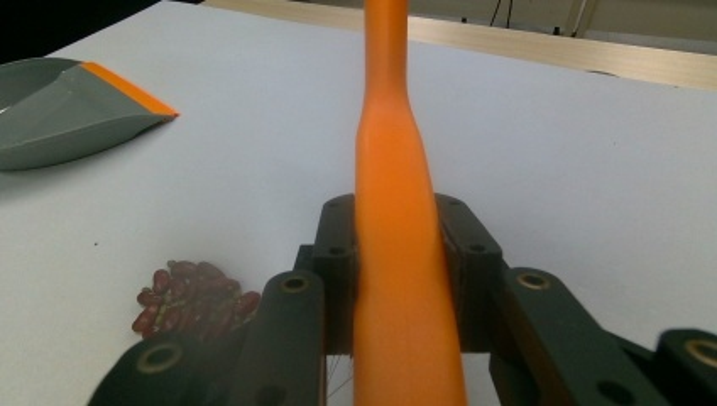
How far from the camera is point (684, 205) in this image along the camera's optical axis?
0.19 metres

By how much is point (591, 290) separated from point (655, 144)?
0.398ft

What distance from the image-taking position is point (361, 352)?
7.0 centimetres

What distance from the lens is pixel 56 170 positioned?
27.1cm

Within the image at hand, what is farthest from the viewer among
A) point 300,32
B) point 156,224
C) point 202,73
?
point 300,32

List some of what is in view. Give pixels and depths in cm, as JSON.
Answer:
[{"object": "dustpan", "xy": [60, 114], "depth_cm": 32.1}, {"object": "beans", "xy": [193, 296], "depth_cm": 18.2}, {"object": "brush", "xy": [393, 170], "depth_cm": 9.3}]

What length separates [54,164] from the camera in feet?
0.90

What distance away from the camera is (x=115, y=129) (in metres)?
0.28

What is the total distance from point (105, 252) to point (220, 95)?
0.17 m

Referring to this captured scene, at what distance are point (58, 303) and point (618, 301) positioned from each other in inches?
10.72

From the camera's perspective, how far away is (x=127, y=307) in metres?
0.18

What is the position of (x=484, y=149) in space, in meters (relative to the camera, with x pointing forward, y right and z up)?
(0.235, 0.082, 0.034)

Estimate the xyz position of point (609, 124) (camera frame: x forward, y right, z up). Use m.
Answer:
(0.239, 0.166, 0.052)

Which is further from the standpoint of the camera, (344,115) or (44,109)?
(44,109)

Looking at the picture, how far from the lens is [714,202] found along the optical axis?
18.9cm

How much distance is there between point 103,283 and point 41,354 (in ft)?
0.13

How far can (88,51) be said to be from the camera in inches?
16.39

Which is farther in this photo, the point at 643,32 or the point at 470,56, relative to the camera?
the point at 643,32
